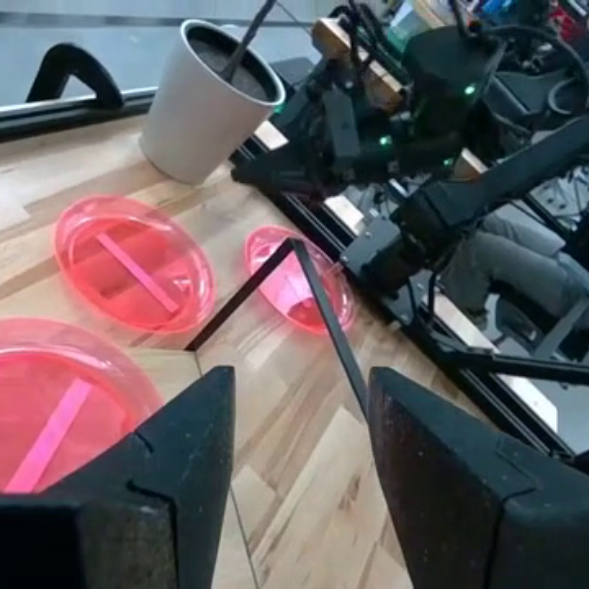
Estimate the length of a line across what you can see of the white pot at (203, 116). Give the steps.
Actual size ≈ 10.7 cm
Opposite edges: (164, 72), (241, 141)
Size in the image = √((241 − 164)² + (141 − 72)²) = 103 px
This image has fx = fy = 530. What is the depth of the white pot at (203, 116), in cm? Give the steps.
Depth = focal length × actual size ÷ size in the image = 530 × 10.7 ÷ 103 = 55.1 cm
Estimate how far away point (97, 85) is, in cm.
59.1
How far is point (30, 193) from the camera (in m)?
0.48
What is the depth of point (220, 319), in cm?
39.8
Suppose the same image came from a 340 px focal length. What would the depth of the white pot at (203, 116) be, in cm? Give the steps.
Depth = focal length × actual size ÷ size in the image = 340 × 10.7 ÷ 103 = 35.3 cm
